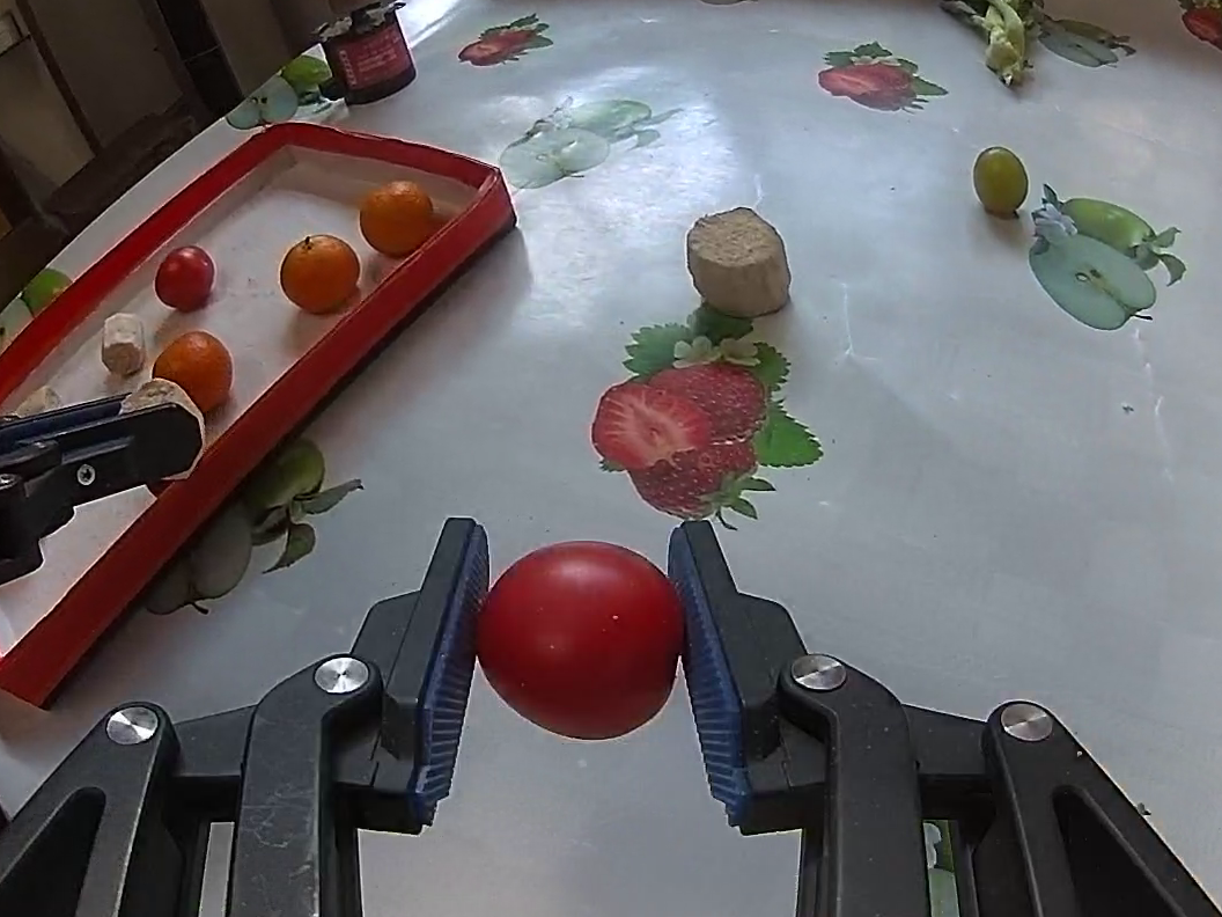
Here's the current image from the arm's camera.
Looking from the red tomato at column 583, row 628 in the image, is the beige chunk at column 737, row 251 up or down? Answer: up
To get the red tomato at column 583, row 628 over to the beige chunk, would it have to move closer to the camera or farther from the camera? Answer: farther
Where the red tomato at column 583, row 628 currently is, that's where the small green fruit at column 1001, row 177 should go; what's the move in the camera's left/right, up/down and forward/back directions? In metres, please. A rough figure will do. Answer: 0.18 to the left; 0.11 down; 0.16 back
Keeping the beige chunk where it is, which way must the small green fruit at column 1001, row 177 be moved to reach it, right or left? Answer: left
